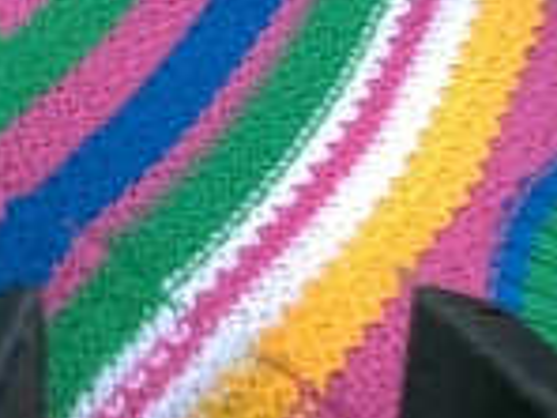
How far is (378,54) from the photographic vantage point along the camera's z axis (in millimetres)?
186

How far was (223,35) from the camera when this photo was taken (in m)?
0.18

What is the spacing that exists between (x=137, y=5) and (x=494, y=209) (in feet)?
0.29

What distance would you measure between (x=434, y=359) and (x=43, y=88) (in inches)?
4.13

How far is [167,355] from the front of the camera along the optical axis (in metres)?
0.14

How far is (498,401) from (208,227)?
85mm

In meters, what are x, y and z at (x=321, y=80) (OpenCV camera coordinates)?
(0.008, -0.027, 0.180)

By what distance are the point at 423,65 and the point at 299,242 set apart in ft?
0.17

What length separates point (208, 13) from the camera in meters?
0.18

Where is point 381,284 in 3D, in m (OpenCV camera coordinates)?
(0.019, 0.014, 0.157)

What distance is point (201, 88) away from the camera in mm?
174

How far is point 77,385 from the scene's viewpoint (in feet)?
0.46

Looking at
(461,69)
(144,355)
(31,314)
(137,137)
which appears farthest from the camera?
(461,69)

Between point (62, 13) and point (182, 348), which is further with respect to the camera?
point (62, 13)

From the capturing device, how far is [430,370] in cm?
9.7

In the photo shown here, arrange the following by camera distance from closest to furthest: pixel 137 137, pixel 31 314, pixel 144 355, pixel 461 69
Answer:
pixel 31 314
pixel 144 355
pixel 137 137
pixel 461 69

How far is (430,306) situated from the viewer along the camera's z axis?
0.10 m

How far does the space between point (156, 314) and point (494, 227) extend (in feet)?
0.23

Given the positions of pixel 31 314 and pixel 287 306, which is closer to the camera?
pixel 31 314

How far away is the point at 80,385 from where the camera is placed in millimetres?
139

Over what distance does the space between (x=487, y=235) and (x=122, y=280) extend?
7.1 cm

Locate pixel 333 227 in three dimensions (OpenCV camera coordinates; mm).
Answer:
(10, 4, 163)

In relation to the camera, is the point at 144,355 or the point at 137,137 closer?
the point at 144,355
